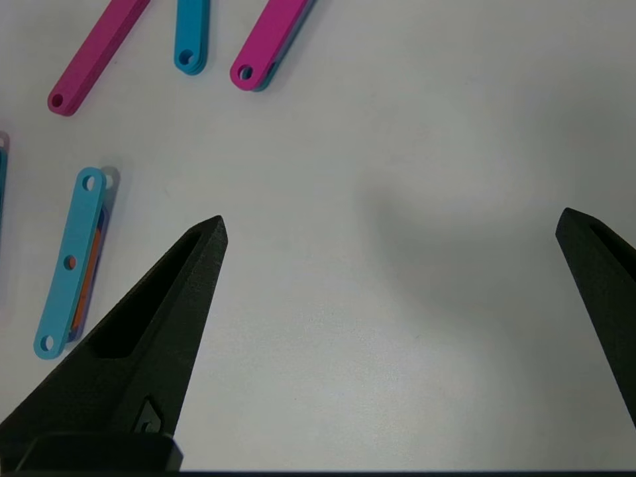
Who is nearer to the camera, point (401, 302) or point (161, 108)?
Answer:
Point (401, 302)
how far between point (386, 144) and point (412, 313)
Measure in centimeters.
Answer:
9.1 cm
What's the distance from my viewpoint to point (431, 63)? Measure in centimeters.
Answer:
22.8 cm
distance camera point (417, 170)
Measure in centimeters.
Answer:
22.4 cm
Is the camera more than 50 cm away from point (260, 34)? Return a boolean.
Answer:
False
